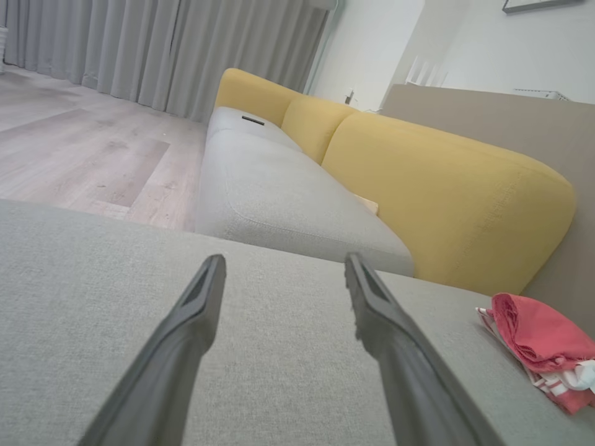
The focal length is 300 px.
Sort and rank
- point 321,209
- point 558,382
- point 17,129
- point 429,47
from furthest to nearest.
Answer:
point 429,47, point 17,129, point 321,209, point 558,382

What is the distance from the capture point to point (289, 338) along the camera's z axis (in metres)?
0.296

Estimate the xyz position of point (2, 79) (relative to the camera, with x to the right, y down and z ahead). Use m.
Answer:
(-2.303, -1.132, 2.200)

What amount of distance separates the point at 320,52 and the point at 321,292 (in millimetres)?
3520

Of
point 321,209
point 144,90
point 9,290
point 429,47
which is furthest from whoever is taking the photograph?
point 144,90

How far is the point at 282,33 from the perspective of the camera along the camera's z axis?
10.945 ft

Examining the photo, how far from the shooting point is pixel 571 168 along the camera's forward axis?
0.875 m

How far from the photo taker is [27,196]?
0.984 meters

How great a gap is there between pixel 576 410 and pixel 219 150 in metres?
1.154

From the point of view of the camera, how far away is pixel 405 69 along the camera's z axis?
188.3 cm

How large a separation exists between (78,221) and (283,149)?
3.721ft

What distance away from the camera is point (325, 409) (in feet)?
0.783

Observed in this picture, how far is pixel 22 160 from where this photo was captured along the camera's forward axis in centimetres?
119.5

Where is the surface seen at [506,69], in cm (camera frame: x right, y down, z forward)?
(99.4, -73.3, 148.2)

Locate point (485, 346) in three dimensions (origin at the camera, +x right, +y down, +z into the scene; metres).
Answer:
(0.264, 0.174, 0.423)

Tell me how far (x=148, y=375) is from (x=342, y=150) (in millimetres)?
1576

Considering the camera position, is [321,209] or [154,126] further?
[154,126]

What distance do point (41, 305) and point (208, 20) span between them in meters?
3.672

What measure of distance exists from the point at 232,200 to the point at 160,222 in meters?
0.583

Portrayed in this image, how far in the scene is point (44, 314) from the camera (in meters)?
0.222

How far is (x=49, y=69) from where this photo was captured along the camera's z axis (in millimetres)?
2927

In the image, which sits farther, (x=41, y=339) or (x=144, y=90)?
(x=144, y=90)

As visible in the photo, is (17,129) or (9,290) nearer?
(9,290)
